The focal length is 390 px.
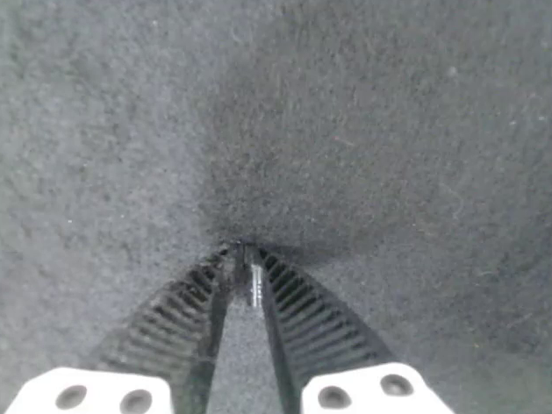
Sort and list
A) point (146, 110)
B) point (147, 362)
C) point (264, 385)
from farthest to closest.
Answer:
point (264, 385)
point (146, 110)
point (147, 362)

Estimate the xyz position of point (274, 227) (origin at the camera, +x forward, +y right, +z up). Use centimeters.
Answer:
(11.0, 0.0, -0.6)

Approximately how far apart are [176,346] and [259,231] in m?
0.039

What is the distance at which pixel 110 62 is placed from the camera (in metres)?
0.098

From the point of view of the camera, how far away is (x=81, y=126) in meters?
0.104

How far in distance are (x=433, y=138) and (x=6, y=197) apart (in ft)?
0.384

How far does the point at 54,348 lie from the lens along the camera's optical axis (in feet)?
0.434

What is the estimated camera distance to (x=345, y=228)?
109mm

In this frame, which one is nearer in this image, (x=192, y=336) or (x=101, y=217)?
(x=192, y=336)

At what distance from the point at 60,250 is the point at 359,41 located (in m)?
0.101

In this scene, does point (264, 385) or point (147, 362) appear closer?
point (147, 362)

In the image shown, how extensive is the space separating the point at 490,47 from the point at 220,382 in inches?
4.91

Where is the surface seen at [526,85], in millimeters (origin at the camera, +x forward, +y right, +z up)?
(92, 59, 29)

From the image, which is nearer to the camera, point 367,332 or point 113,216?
point 367,332

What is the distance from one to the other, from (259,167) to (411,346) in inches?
2.85

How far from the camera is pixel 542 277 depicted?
10.9cm

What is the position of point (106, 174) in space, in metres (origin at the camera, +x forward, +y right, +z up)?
(0.109, -0.046, 0.009)

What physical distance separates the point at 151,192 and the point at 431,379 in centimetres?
10.4

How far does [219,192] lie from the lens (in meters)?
0.108

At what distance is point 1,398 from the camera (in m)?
0.143

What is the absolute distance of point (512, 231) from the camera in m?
0.105

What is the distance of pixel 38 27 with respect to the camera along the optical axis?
3.80 inches

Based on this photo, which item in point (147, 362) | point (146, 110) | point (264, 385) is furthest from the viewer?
point (264, 385)
